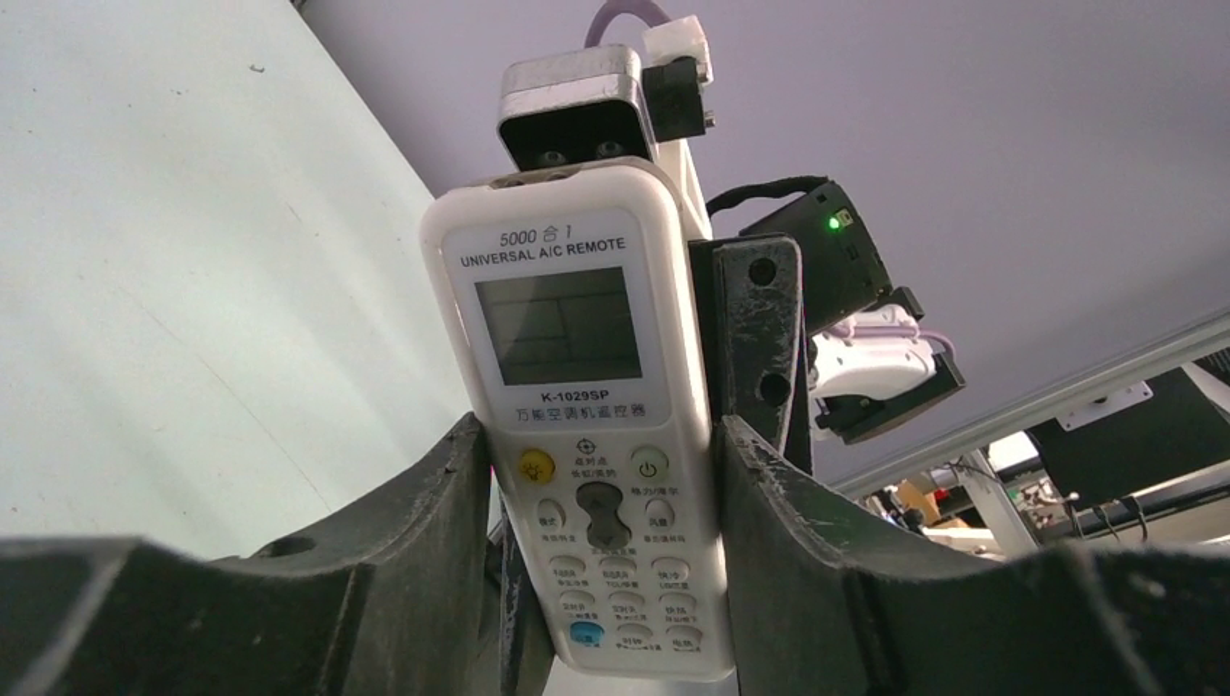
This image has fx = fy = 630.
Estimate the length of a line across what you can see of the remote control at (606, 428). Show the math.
Physical size ≈ 4.6 cm
Edge pixels: (491, 446), (709, 413)
Apparent size = √((709 − 491)² + (446 − 413)²) = 220 px
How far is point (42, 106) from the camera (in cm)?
49.2
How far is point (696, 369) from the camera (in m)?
0.118
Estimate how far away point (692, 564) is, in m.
0.135
